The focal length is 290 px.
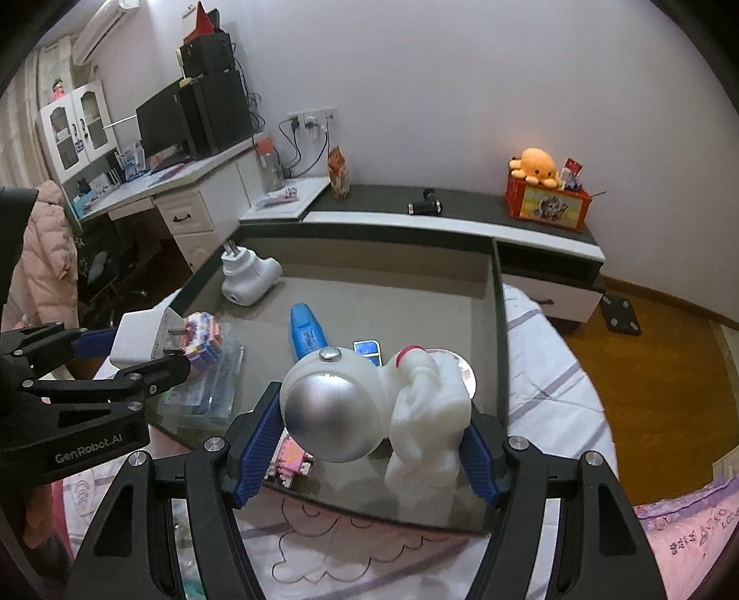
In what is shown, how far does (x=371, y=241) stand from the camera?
27.2 cm

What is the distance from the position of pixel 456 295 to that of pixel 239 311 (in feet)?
0.716

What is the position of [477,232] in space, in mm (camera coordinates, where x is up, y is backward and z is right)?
(281, -875, 379)

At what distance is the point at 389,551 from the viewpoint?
0.128 metres

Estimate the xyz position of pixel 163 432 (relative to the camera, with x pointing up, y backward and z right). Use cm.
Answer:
(-7.7, -14.3, -13.3)

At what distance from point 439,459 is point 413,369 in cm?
3.3

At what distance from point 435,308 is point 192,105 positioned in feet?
3.982

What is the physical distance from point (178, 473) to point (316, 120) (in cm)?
133.8

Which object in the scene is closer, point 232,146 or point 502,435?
point 502,435

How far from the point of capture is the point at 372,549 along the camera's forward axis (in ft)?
0.428

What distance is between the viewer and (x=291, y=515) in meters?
0.149

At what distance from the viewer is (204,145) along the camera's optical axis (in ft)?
2.889

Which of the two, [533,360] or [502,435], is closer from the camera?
[502,435]

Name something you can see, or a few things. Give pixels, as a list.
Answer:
- clear plastic case [208, 388]

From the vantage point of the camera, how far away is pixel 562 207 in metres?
0.819

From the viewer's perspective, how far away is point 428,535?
132mm

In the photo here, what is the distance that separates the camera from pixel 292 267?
0.312 metres

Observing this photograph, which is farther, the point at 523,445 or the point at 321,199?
the point at 321,199
